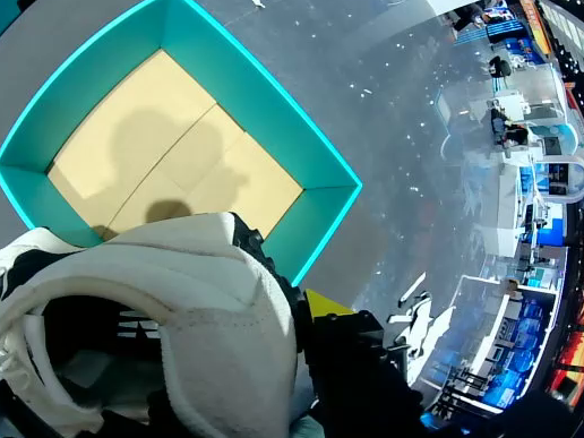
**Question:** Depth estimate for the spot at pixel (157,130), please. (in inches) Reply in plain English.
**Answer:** That's 12 inches.

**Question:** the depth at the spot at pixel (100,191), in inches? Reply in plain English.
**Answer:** Close to 10 inches.

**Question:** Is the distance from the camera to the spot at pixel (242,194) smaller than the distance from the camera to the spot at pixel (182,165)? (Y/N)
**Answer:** N

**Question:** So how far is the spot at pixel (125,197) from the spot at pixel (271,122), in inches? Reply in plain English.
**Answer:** Roughly 9 inches.

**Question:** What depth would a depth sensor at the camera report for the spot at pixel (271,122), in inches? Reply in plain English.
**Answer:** About 12 inches from the camera.

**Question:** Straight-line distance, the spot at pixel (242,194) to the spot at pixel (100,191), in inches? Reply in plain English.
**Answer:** About 9 inches, straight-line.

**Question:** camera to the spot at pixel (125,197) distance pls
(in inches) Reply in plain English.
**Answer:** It's 11 inches away.

